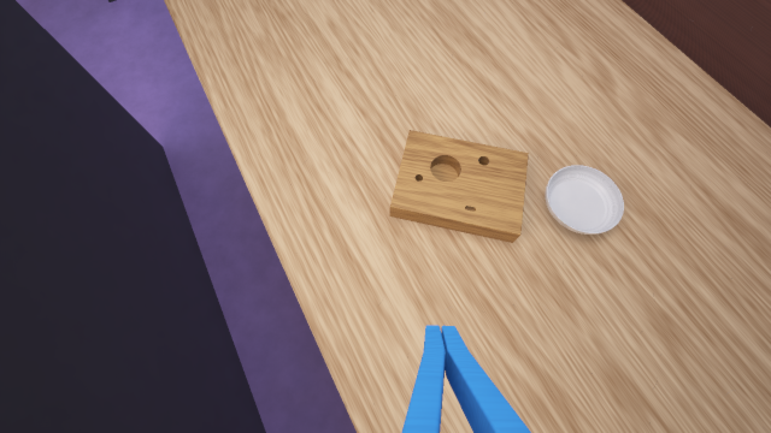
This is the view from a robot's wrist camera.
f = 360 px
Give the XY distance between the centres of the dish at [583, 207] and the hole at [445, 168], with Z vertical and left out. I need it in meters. Around 0.135 meters
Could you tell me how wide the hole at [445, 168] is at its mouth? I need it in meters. Around 0.030 meters
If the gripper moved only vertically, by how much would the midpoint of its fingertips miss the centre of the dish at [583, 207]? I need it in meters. Around 0.220 meters
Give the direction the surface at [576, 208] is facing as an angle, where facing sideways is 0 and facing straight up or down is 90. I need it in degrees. Around 90 degrees
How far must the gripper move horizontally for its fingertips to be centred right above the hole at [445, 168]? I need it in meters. Around 0.172 meters
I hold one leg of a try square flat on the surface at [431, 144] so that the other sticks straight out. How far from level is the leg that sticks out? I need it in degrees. Around 90 degrees
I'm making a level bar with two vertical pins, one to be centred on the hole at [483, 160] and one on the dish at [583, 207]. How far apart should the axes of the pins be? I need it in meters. Around 0.101 meters
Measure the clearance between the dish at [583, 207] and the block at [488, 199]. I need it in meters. Around 0.022 meters
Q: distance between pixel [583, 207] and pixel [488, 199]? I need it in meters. Around 0.101 meters
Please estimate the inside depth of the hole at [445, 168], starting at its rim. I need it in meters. Around 0.016 meters
